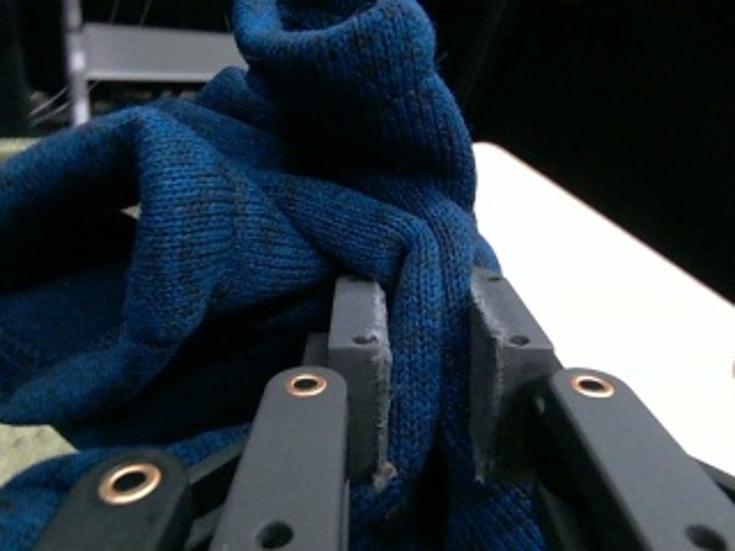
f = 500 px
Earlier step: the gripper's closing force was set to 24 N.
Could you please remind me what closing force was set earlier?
24 N
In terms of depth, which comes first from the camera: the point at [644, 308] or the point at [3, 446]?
the point at [3, 446]
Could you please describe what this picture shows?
A dark gripper with two padded fingers is positioned around a fold of blue knitted fabric, with a bright white surface to the right and a dark background behind.
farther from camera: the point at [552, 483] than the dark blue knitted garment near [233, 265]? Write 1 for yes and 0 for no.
0
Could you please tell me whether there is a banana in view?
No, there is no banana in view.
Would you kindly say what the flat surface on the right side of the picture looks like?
A bright white flat surface
